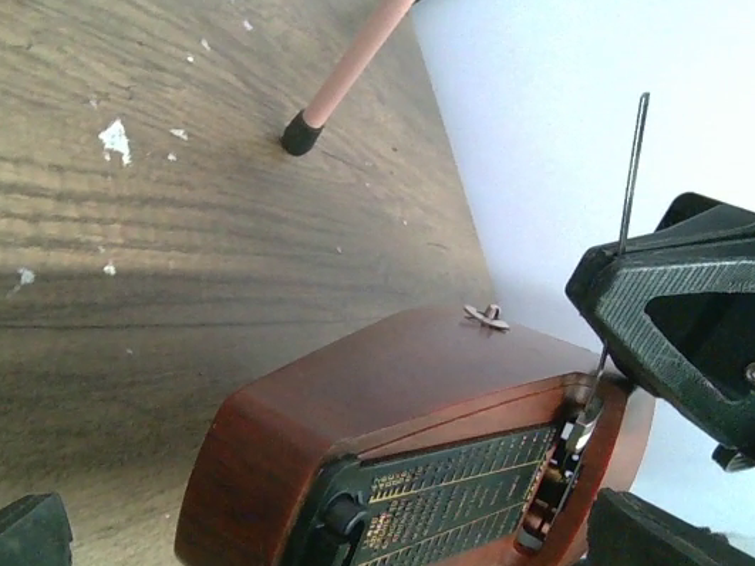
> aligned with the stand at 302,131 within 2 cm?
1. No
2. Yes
1. No
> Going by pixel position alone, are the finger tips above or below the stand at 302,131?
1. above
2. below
2. below
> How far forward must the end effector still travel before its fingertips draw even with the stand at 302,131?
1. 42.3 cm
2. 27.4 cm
2. 27.4 cm
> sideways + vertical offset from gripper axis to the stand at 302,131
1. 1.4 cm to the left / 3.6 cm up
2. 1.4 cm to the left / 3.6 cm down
1. 1.4 cm to the left / 3.6 cm up
